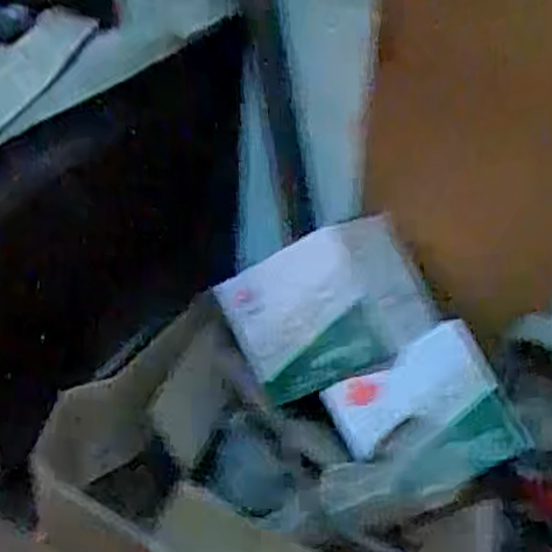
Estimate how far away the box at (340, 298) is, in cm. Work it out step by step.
Opposite edges: (241, 352), (411, 260)
True size ~ 28.2 cm
Apparent size = sqrt((411 - 241)**2 + (352 - 260)**2) = 193 px
Focal length ~ 750 px
Distance = focal length * true size / apparent size = 750 * 28.2 / 193 = 109.6 cm
